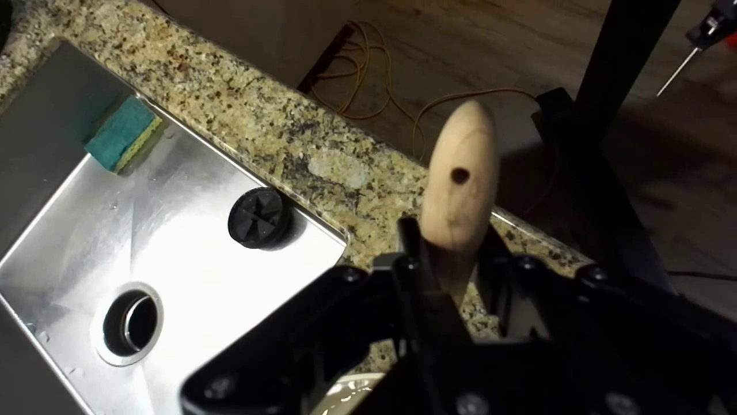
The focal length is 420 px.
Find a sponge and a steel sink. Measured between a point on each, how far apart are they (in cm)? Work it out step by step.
Sponge: at (124, 135), depth ≈ 65.4 cm
Steel sink: at (189, 271), depth ≈ 59.1 cm
Gap in the image plane ≈ 23.8 cm
Depth gap = 65.4 - 59.1 = 6.3 cm
Distance = √(gap in the image plane² + depth gap²) = √(23.8² + 6.3²) = 24.6 cm
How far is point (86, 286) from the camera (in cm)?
62.2
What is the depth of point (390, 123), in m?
1.338
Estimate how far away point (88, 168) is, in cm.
67.7
